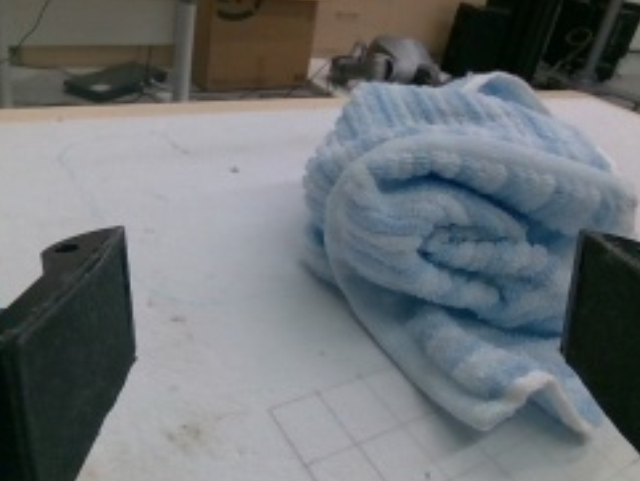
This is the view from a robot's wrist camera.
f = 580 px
sensor-to-surface at (614, 384) distance	0.1 m.
the surface at (418, 81) distance to camera	2.6 m.
lens-to-surface at (370, 224) distance	0.2 m.
